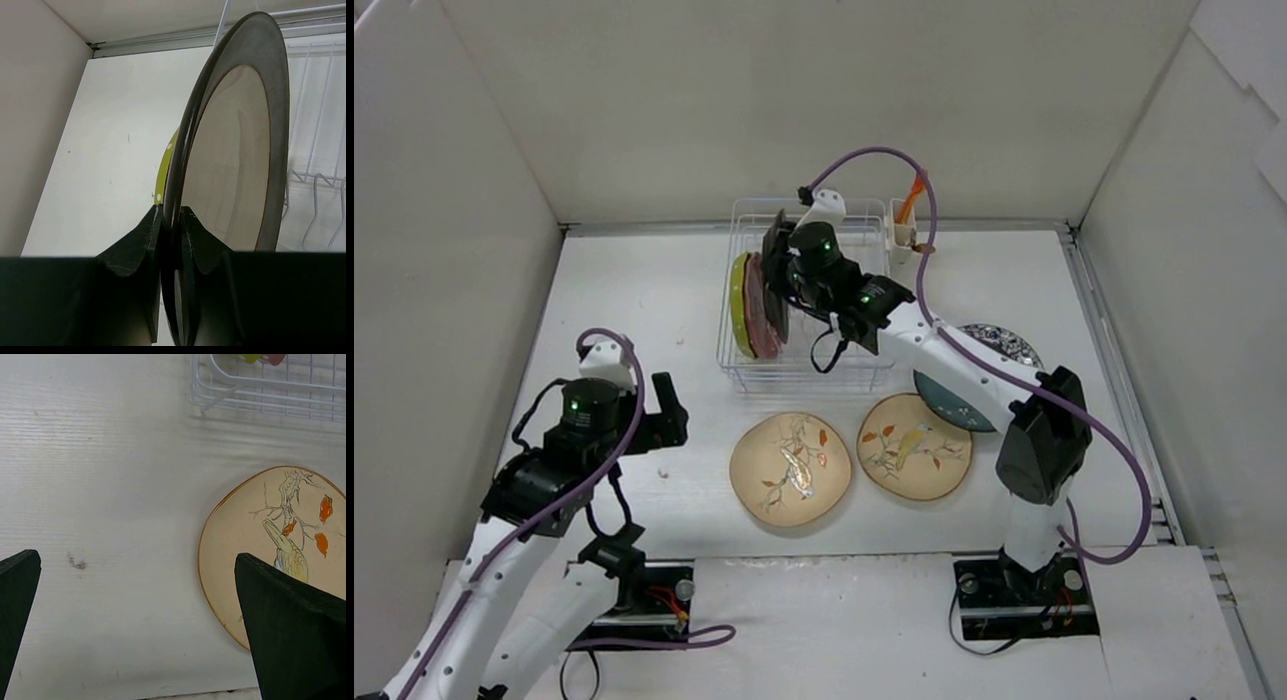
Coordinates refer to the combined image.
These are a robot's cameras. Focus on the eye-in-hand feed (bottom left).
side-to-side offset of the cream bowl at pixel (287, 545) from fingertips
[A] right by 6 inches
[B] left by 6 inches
A
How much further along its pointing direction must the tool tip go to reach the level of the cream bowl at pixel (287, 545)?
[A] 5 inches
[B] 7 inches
A
